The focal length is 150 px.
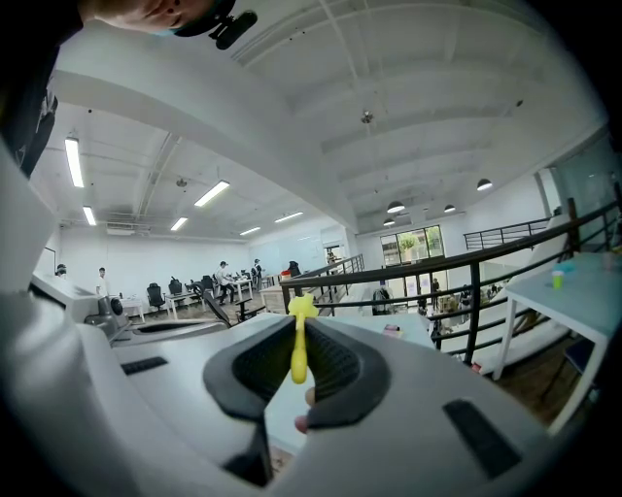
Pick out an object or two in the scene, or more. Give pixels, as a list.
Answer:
- yellow stick (297, 348)

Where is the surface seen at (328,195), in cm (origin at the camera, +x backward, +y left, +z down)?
(-311.7, -58.4, -114.4)

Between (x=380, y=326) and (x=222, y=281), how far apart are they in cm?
567.4

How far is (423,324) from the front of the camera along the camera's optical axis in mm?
557

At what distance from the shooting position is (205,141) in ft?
2.783

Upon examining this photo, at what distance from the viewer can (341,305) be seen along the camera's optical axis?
43.90 inches

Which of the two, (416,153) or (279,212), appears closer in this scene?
(416,153)

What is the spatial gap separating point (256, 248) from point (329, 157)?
4.593 m

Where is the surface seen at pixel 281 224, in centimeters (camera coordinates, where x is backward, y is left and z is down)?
(-614.1, 90.1, -95.4)

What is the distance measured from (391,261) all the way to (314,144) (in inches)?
201.53

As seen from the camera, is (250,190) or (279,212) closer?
(250,190)

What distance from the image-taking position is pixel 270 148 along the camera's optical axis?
136.5cm

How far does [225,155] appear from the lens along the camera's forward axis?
3.526 ft

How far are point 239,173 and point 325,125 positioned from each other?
2.260m

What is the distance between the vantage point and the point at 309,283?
46.48 inches

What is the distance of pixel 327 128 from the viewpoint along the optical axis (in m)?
2.503

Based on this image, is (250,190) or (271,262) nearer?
(250,190)

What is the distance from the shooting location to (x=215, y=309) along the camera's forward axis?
132.1 centimetres
